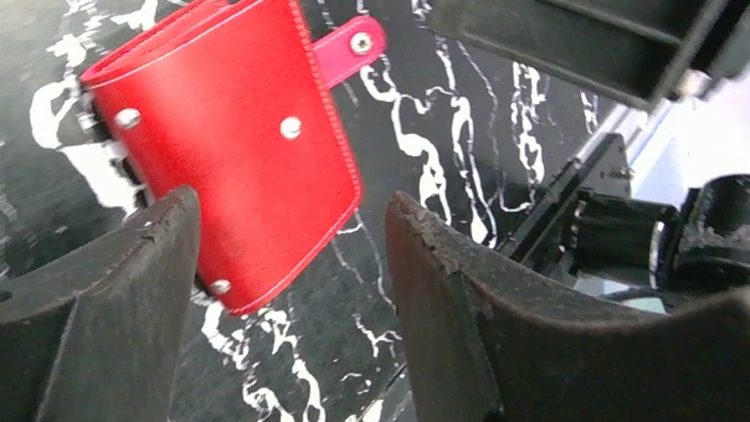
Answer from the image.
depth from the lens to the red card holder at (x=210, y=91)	18.1 centimetres
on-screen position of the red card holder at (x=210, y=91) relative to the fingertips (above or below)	above
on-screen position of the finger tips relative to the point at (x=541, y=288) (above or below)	above
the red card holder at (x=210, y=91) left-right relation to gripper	left
